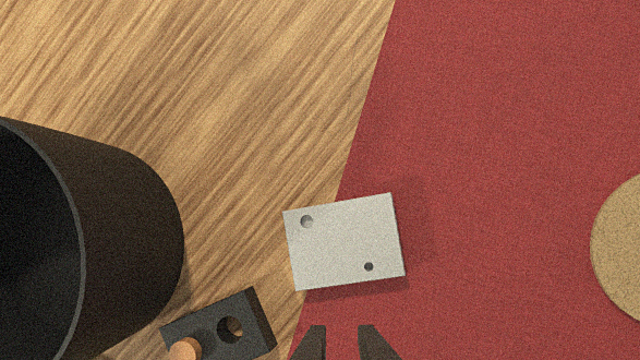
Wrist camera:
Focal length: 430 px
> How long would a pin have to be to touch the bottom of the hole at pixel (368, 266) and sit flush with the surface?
0.010 m.
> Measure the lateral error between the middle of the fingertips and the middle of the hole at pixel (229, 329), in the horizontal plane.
0.115 m.
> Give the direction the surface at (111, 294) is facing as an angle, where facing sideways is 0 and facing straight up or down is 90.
2 deg.
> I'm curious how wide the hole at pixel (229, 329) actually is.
0.020 m.
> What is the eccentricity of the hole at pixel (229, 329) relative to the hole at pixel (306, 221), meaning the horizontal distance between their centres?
0.095 m.
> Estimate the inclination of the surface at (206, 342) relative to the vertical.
89 deg.
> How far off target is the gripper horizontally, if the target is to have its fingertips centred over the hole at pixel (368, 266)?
0.006 m.
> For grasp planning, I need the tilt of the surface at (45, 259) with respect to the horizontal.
0 deg.
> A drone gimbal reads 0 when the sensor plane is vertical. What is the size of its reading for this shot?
77 deg.
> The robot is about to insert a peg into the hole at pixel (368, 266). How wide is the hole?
0.006 m.
